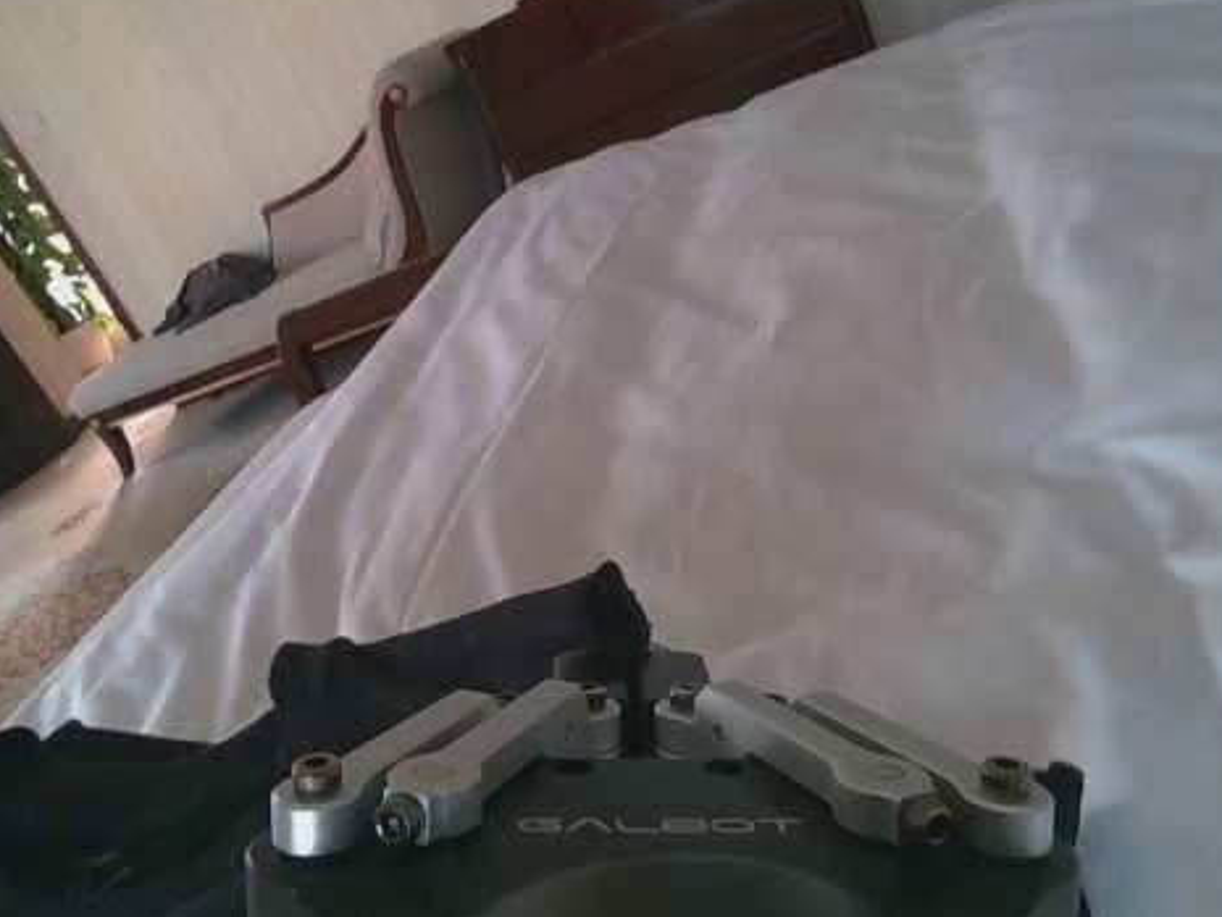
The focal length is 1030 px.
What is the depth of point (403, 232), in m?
3.152
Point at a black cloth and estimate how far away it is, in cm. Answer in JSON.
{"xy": [222, 282], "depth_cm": 387.9}
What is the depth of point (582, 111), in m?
3.119
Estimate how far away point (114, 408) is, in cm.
380.8
